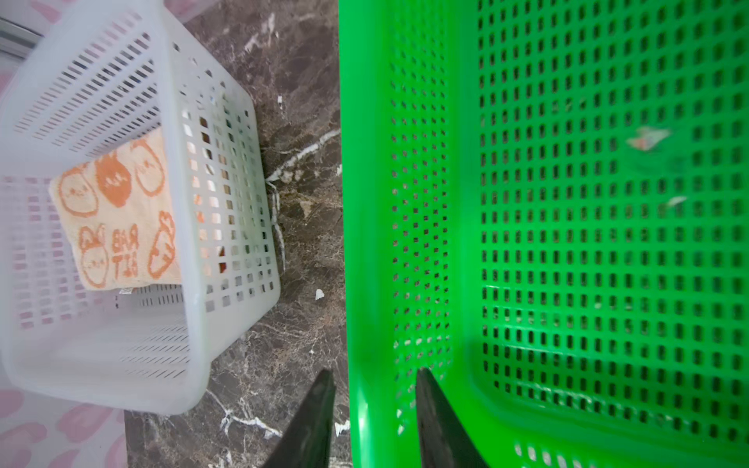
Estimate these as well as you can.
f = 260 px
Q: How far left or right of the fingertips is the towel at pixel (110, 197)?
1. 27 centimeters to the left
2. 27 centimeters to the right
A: 1
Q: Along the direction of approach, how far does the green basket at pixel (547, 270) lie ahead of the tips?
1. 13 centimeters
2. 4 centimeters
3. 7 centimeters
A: 3
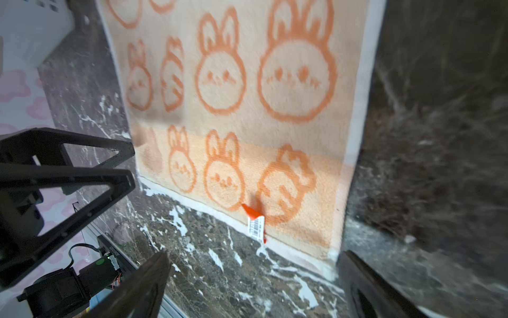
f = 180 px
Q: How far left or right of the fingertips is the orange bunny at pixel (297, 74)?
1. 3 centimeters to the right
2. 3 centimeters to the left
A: 1
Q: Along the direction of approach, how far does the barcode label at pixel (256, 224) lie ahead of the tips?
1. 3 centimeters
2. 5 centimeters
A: 2
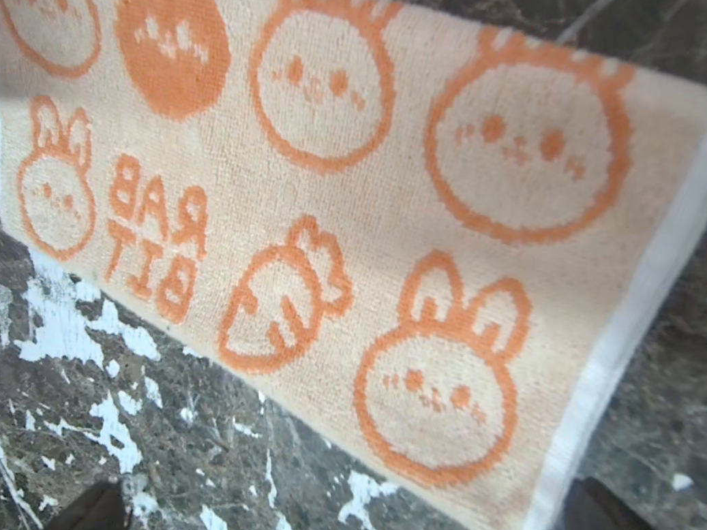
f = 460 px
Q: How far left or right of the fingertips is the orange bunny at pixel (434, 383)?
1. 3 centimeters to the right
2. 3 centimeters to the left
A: 1
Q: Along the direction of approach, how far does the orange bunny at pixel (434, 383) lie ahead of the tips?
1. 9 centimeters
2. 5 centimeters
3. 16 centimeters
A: 2
